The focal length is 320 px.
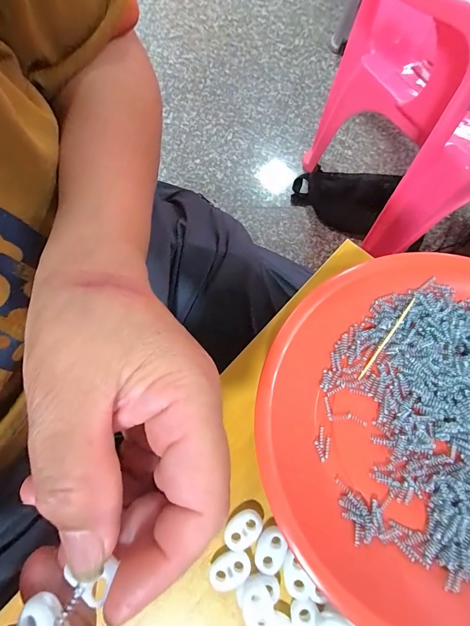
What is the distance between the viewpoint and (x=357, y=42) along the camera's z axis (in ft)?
1.897

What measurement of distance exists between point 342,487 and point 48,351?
6.57 inches

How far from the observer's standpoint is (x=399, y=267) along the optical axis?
193 millimetres

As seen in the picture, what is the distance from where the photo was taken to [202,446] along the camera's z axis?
0.098m

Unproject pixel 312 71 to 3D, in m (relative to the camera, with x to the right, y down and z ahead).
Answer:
(0.240, -0.742, 0.987)

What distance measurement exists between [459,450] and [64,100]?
0.995ft

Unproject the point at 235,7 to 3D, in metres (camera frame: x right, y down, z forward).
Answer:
(0.001, -1.015, 1.066)

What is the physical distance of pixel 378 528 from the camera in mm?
172

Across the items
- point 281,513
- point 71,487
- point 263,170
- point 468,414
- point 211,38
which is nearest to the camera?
point 71,487

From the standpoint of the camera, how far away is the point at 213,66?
99.7cm

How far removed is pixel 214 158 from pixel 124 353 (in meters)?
0.918

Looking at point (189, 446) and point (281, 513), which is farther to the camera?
point (281, 513)

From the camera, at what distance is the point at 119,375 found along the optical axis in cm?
10.3

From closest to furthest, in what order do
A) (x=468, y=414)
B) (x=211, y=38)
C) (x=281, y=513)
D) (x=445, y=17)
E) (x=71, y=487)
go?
(x=71, y=487) < (x=281, y=513) < (x=468, y=414) < (x=445, y=17) < (x=211, y=38)

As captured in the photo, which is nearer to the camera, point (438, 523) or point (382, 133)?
point (438, 523)

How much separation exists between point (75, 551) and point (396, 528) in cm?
16.1

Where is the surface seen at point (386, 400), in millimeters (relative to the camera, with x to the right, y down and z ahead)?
(89, 52, 189)

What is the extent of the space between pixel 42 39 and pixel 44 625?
0.253 m

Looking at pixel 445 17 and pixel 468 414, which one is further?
pixel 445 17

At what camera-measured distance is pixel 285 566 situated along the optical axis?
6.59 inches

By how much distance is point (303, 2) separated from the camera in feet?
3.564

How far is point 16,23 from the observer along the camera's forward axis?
155mm

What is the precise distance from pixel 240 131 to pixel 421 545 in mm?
1000
